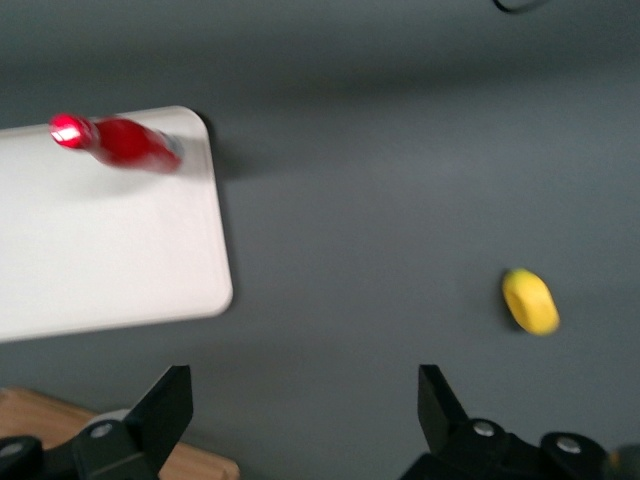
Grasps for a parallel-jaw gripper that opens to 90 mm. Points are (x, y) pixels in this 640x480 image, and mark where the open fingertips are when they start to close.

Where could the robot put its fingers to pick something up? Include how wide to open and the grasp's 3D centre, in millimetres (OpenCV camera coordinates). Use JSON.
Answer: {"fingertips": [[500, 322], [556, 286]], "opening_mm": 85, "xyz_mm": [262, 82, 492]}

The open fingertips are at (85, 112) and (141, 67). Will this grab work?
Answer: No

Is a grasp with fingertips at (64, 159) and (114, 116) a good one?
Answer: Yes

